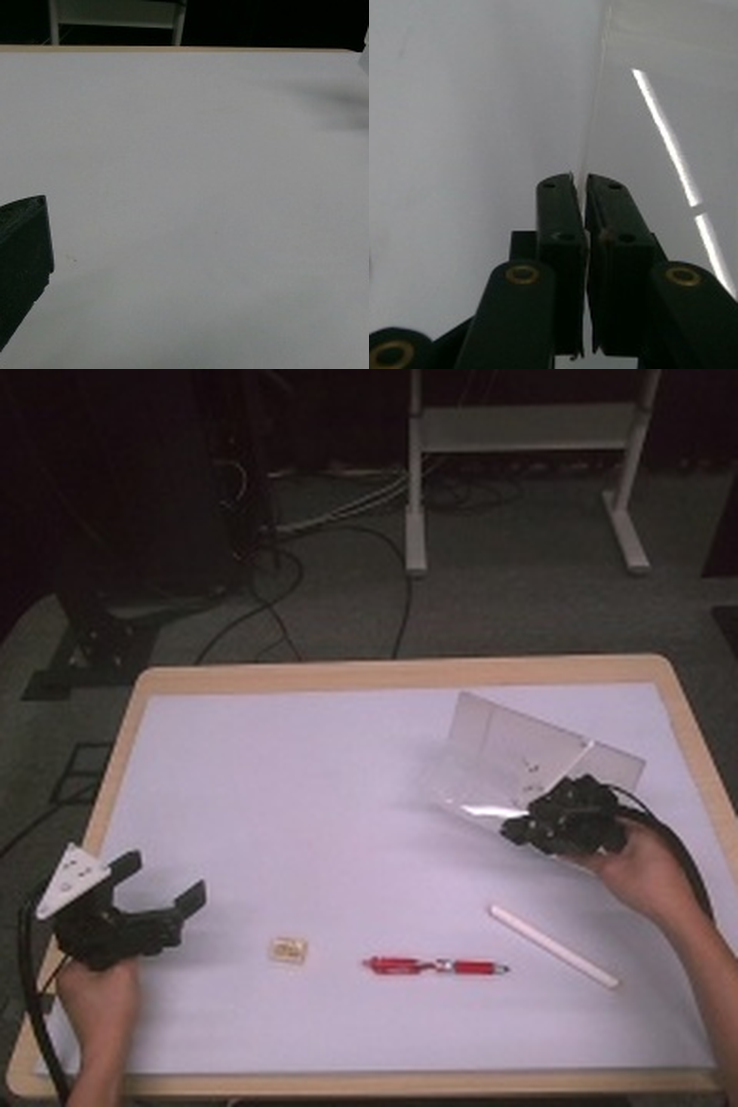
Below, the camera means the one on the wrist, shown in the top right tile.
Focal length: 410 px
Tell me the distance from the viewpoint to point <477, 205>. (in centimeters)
15.6cm
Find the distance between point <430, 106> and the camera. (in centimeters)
16.3cm
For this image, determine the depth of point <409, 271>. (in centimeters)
14.4cm
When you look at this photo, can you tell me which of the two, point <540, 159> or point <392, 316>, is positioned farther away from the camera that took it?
point <540, 159>
